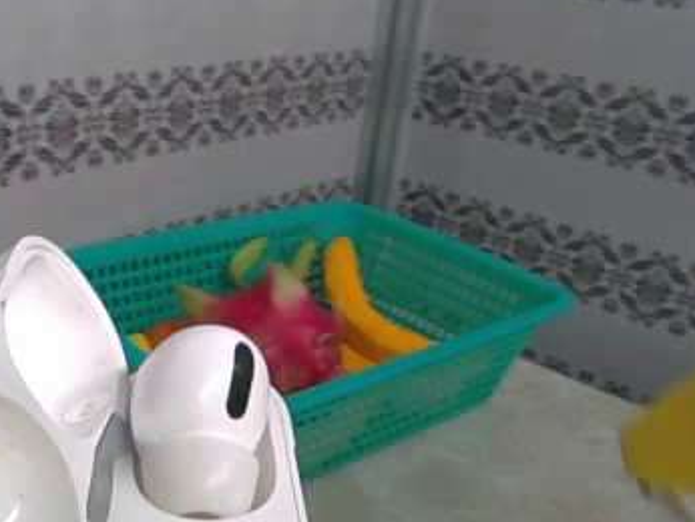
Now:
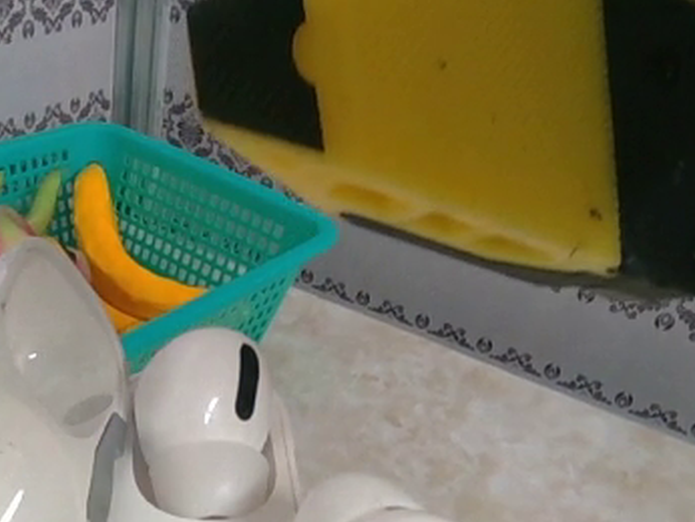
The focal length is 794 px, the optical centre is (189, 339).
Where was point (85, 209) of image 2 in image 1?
[335, 271]
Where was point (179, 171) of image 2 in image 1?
[420, 244]
